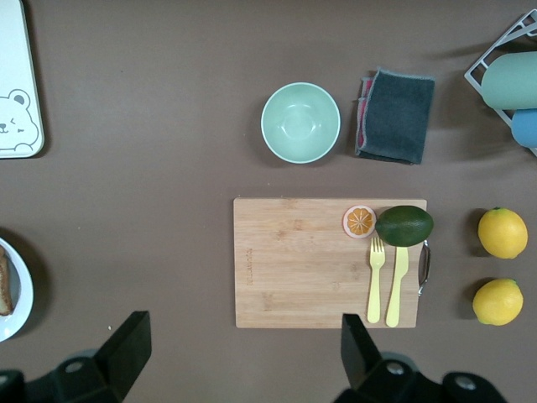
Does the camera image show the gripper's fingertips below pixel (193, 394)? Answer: no
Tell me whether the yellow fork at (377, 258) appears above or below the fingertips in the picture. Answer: above
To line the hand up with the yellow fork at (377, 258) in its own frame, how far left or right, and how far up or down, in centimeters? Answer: right 20.0 cm, down 8.2 cm
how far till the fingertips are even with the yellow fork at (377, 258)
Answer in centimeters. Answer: 38.8 cm
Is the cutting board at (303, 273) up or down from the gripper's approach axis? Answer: down
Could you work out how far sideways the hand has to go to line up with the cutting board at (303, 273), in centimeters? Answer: right 7.3 cm
